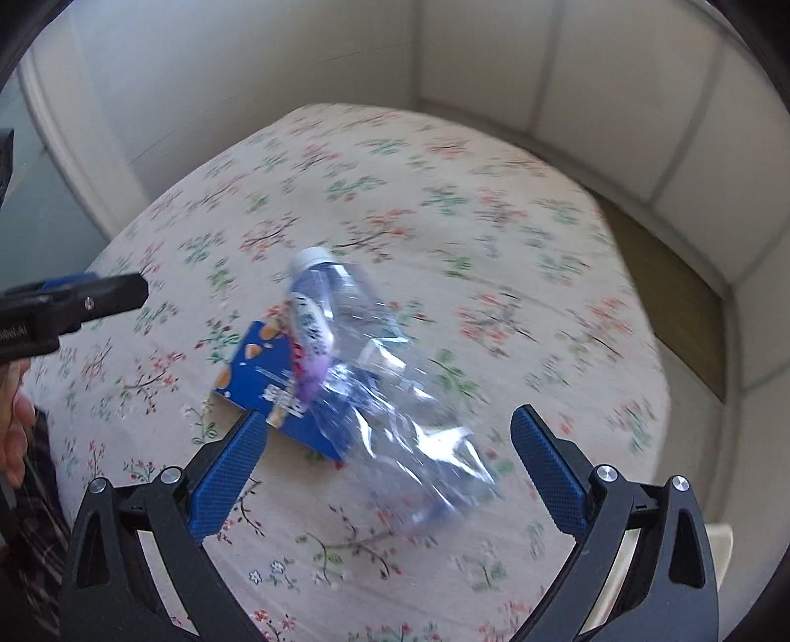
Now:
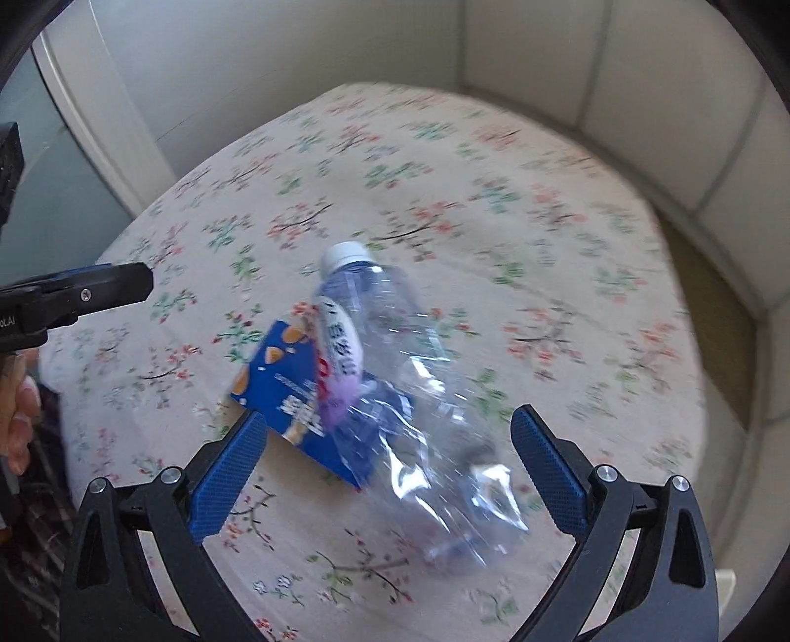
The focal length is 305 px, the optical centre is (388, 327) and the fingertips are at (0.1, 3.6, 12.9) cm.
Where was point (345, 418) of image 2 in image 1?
[320, 392]
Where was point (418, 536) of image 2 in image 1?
[398, 505]
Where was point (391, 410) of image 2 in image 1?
[360, 386]
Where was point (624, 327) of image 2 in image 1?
[573, 306]
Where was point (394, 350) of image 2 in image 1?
[357, 333]
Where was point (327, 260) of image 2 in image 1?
[295, 263]
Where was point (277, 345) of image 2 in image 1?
[256, 342]
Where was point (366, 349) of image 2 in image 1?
[334, 335]
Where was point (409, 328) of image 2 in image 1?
[371, 320]
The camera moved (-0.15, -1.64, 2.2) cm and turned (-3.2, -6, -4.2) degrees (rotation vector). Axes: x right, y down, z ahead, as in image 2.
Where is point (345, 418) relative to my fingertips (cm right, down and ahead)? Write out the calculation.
In image 1: (320, 392)
Lens distortion: small
Corrected for the turn = (320, 392) rotated by (3.2, 6, 4.2) degrees = (350, 370)
Shift in y = 370 - 418 = -48 px
Pixels from centre = 370 - 327 = 43 px
Depth = (focal length × move down - pixels from centre × move ahead) / shift = (305 × (-1.64) - 43 × 2.2) / (-48) = (-500.2 - 94.6) / (-48) = -594.8 / (-48) = 12.4 cm
Right of the camera = (x - centre x) × depth / focal length = (345 - 388) × 12.4 / 305 = -1.7 cm
Down from the camera = (y - centre y) × depth / focal length = (418 - 327) × 12.4 / 305 = 3.7 cm
Offset = (right, down, depth) - fingertips = (-1.7, 3.7, 12.4) - (0.1, 3.6, 12.9) = (-1.8, 0.1, -0.5) cm
If I closed now, would that point be between the fingertips? yes
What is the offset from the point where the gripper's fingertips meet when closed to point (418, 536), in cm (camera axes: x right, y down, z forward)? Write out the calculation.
In image 1: (398, 505)
Lens distortion: too large to triangulate
Depth by eye ≈ 13.2 cm
Right of the camera ≈ 1.6 cm
Down from the camera ≈ 10.9 cm
Offset = (right, down, depth) - fingertips = (1.6, 10.9, 13.2) - (0.1, 3.6, 12.9) = (1.5, 7.3, 0.3) cm
If I closed now, would that point be between the fingertips? no
